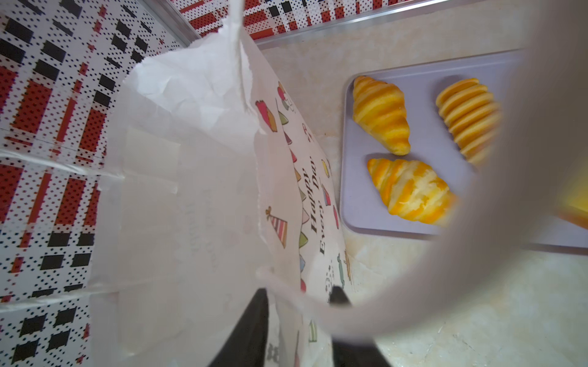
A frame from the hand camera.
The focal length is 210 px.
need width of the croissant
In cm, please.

8.0 centimeters

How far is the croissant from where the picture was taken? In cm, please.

31.9 centimeters

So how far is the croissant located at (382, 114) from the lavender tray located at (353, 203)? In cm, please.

13.9 centimeters

